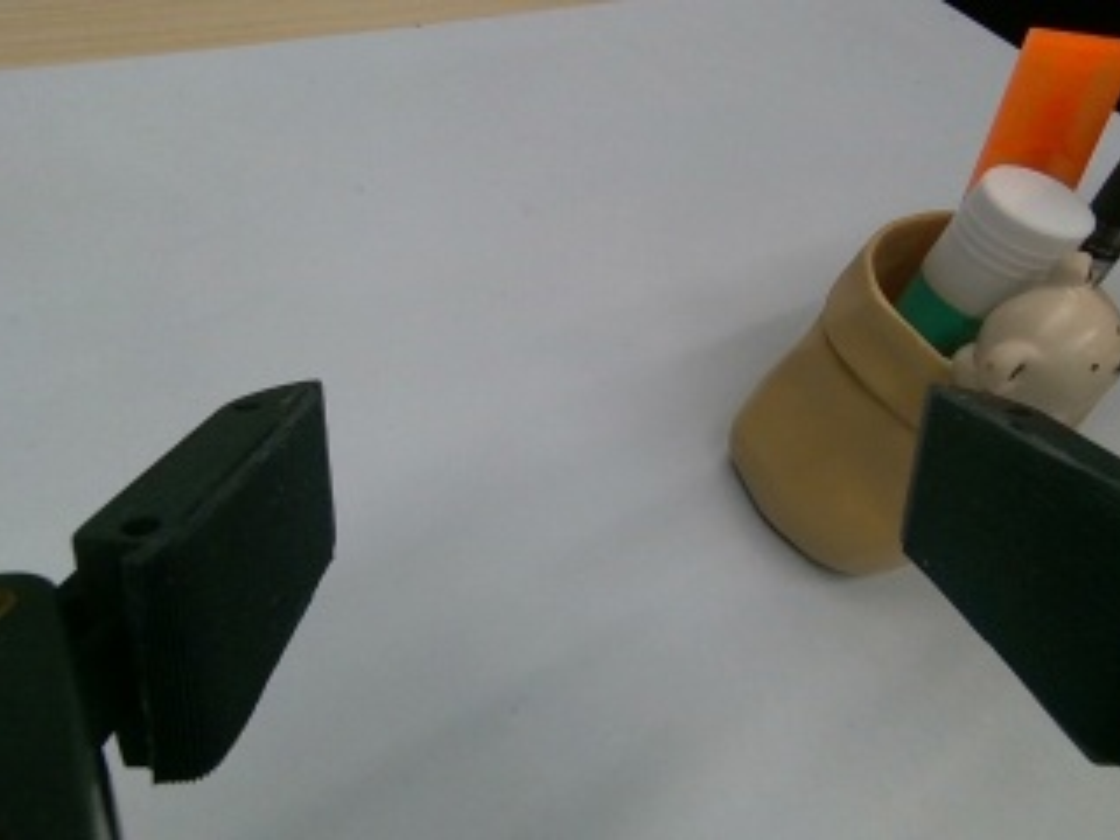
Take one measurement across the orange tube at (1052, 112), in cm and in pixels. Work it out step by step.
Real span ≈ 2.5 cm
Edge pixels: (1006, 94), (1101, 131)
Apparent span = √((1101 − 1006)² + (131 − 94)²) = 102 px
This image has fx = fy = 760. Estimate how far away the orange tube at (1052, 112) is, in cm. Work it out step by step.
Depth = focal length × real span / apparent span = 760 × 2.5 / 102 = 18.6 cm
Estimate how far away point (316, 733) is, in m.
0.171
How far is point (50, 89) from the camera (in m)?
0.288
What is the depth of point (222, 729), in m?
0.073
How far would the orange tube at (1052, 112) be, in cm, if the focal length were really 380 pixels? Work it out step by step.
Depth = focal length × real span / apparent span = 380 × 2.5 / 102 = 9.3 cm
